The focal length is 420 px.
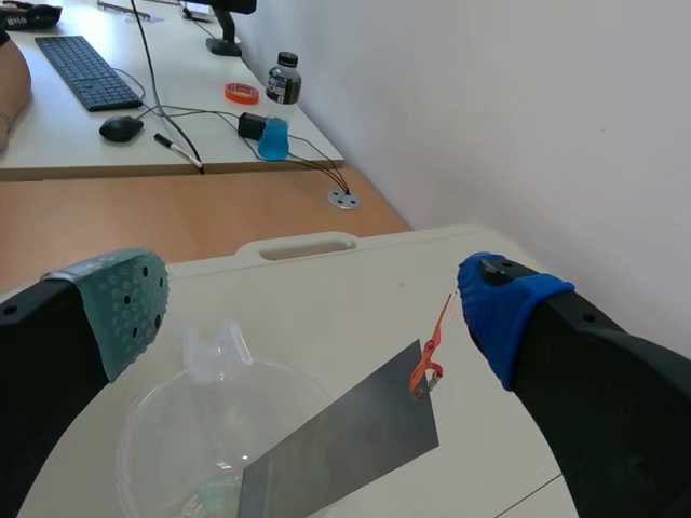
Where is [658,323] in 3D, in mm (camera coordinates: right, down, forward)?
(385, 84, 526)

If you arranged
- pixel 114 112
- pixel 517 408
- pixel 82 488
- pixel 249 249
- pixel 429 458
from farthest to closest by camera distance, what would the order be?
1. pixel 114 112
2. pixel 249 249
3. pixel 517 408
4. pixel 429 458
5. pixel 82 488

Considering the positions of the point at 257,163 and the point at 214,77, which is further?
the point at 214,77

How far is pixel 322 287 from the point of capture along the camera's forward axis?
1.239 ft

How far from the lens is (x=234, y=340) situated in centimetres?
31.4

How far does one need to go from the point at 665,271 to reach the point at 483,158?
316 mm

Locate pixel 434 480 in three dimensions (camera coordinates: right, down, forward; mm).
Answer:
(53, 146, 272)

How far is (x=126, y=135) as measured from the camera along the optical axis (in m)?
0.821

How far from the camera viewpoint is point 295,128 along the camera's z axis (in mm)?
1063

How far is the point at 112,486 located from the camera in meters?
0.224

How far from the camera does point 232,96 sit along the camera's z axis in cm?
108.2

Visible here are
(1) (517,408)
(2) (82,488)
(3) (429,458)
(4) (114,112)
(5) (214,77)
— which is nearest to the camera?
(2) (82,488)

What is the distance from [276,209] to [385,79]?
0.356m

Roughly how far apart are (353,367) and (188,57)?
3.961 ft

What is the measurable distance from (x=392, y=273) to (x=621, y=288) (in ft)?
1.149

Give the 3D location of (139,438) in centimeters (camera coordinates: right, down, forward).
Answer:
(-12.5, 10.7, 24.6)

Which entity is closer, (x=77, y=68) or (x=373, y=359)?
(x=373, y=359)

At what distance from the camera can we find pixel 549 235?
2.081 ft

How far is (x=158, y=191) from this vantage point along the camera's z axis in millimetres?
762

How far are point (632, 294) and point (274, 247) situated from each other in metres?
0.465

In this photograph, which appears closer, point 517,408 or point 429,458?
point 429,458

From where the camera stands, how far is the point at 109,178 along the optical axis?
2.469 ft

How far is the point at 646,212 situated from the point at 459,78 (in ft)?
1.205
